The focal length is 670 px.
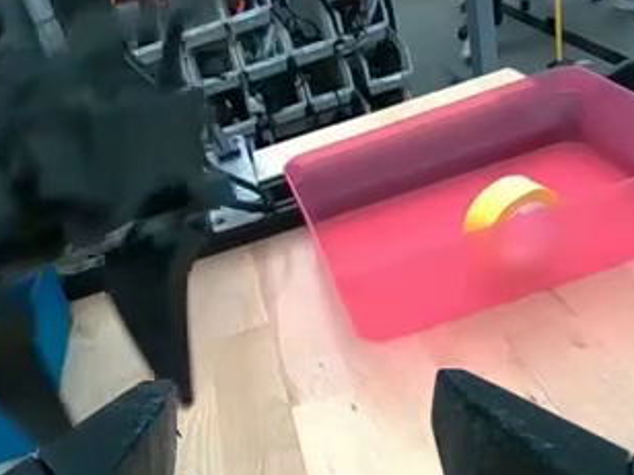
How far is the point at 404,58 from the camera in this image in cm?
231.4

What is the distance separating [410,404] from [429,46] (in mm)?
2883

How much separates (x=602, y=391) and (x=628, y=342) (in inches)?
1.67

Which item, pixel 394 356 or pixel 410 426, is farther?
pixel 394 356

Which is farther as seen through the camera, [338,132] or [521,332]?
[338,132]

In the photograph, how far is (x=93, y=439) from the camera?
0.075 metres

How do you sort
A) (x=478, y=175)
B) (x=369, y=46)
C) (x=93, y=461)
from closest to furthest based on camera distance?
(x=93, y=461), (x=478, y=175), (x=369, y=46)

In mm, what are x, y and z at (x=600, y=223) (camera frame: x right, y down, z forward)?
(172, -8, 433)

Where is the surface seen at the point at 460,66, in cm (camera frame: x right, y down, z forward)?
(56.5, -68.3, 282.8)

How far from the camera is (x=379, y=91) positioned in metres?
2.336

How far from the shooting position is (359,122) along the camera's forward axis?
2.416 feet

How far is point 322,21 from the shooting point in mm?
2175

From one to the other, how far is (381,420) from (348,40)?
194.5 centimetres

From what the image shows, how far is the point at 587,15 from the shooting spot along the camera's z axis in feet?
10.250

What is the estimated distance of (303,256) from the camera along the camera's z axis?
0.560 metres

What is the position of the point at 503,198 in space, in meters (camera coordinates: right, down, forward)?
(0.118, -0.024, 0.448)

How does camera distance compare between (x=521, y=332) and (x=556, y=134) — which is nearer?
(x=521, y=332)

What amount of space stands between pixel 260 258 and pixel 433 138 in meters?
0.176

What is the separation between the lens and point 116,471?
0.068 metres

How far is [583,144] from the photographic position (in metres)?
0.591

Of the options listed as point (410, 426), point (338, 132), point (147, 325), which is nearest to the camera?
point (147, 325)

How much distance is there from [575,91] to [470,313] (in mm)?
236

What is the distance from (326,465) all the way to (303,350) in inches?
4.01
